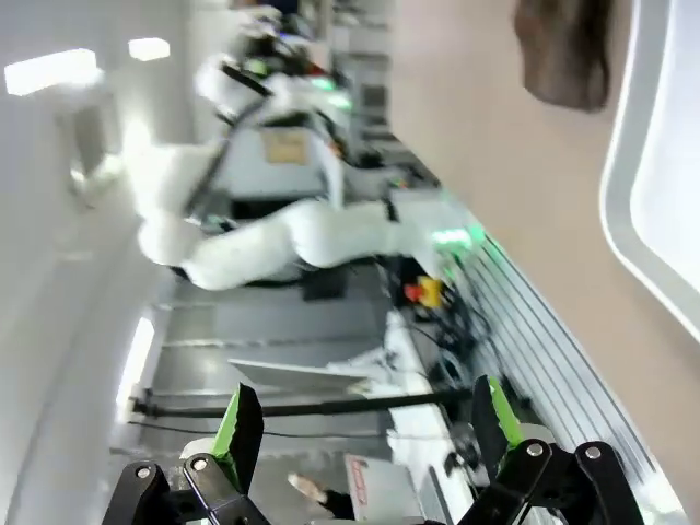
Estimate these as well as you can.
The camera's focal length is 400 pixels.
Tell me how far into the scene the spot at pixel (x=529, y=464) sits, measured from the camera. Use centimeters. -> ~8.1 cm.
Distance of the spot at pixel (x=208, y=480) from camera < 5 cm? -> No.
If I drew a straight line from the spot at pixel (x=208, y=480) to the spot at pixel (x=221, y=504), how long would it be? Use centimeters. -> ~0.9 cm.
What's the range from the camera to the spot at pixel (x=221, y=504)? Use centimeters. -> ~7.9 cm.
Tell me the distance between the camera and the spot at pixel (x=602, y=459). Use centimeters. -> ~7.5 cm.
